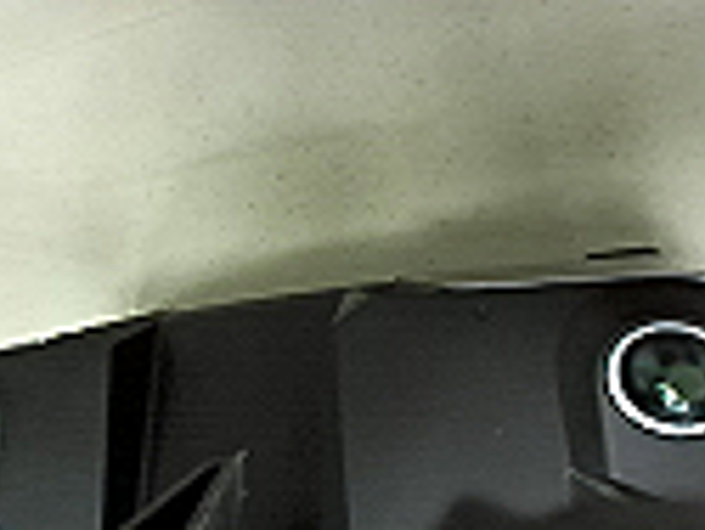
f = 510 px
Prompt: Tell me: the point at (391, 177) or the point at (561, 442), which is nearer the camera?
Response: The point at (561, 442), it seems.

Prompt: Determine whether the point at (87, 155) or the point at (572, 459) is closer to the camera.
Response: The point at (572, 459), I think.

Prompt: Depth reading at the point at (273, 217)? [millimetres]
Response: Roughly 659 mm from the viewpoint.

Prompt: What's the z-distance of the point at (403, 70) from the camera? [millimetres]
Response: Its depth is about 621 mm.

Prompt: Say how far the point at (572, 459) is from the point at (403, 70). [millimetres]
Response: It's about 492 mm.

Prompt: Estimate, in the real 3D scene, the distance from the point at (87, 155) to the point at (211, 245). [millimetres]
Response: About 283 mm.

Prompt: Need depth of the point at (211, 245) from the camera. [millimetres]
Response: It's roughly 686 mm from the lens.

